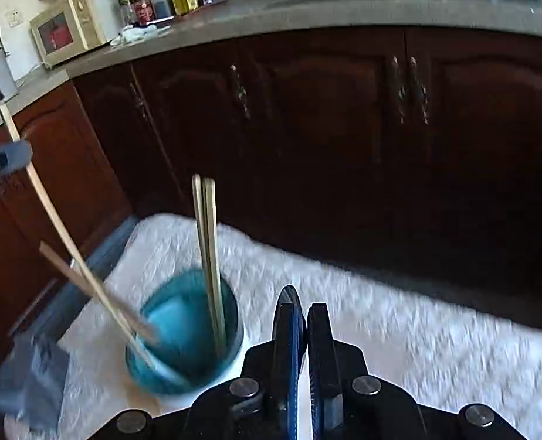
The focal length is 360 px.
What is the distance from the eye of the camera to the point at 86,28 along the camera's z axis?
1.180 m

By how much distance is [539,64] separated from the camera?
0.488 meters

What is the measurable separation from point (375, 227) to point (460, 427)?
931 mm

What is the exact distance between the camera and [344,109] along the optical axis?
77.2cm

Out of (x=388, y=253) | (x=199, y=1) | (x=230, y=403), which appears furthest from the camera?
(x=199, y=1)

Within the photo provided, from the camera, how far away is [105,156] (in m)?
1.359

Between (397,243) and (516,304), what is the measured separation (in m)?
0.404

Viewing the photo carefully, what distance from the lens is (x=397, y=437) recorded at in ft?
0.192

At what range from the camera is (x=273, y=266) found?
43.1 centimetres

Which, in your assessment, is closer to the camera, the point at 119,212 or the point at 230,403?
the point at 230,403

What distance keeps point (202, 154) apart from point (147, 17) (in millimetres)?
608

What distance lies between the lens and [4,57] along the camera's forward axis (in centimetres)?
103.0

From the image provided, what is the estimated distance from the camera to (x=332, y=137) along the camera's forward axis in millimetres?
841

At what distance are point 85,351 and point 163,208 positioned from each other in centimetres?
101.4

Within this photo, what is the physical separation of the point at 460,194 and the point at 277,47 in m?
0.538

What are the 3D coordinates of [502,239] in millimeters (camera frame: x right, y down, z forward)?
(577, 49, 772)

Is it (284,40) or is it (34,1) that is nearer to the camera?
(284,40)

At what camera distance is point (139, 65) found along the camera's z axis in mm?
956

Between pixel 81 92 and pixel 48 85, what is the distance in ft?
0.454

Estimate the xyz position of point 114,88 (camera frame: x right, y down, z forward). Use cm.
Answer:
(-52.4, -43.4, 106.7)

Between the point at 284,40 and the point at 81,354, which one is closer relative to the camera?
the point at 81,354

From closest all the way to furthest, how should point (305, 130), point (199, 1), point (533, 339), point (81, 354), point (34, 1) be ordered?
point (533, 339), point (81, 354), point (305, 130), point (199, 1), point (34, 1)

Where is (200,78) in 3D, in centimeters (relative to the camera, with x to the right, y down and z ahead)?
(-18.9, -37.3, 89.6)
